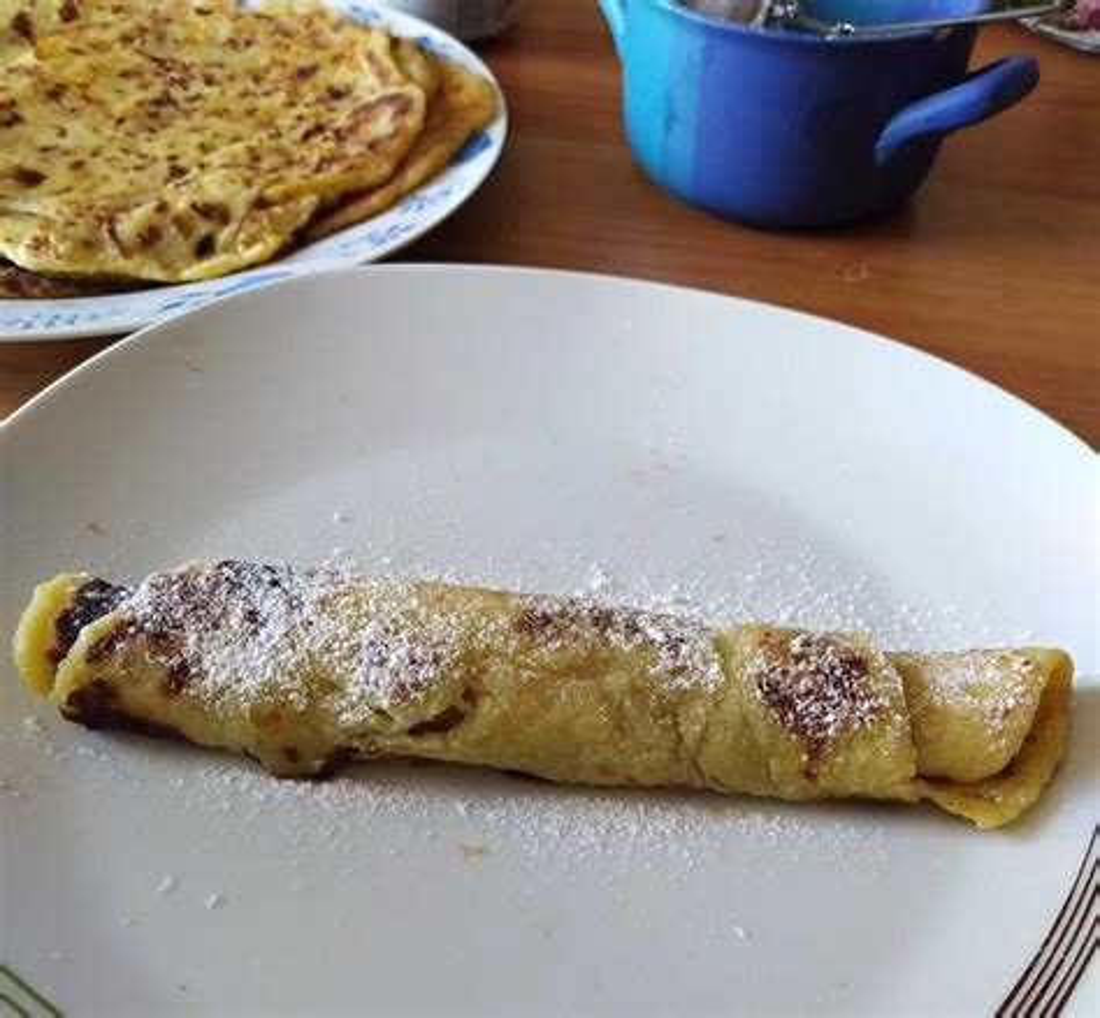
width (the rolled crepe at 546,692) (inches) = 1.4
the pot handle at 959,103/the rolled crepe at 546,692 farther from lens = pot handle
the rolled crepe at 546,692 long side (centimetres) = 22.1
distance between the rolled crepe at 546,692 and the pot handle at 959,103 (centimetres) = 23.3
